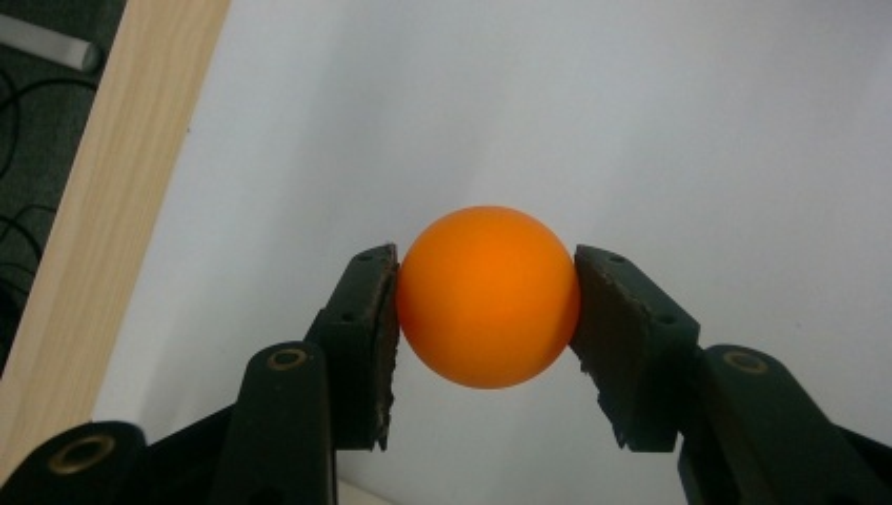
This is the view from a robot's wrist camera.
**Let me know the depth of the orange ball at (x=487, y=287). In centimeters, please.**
That's 7.8 cm.

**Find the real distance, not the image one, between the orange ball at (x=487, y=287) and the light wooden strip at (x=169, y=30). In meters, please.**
approx 0.360 m

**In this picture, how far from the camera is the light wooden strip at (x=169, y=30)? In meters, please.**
Approximately 0.324 m.

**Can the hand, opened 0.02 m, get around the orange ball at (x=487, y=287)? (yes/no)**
no

